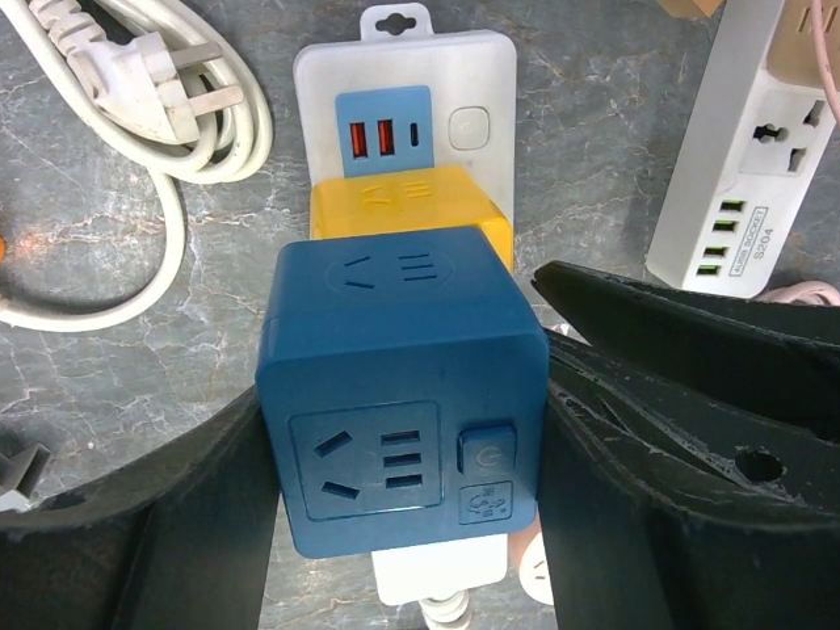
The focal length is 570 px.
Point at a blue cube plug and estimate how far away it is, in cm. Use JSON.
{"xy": [404, 368], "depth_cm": 10.9}
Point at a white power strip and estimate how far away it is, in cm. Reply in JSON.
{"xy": [760, 124], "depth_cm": 23.3}
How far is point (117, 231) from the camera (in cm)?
23.0
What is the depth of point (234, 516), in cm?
10.6
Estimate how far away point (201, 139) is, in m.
0.203
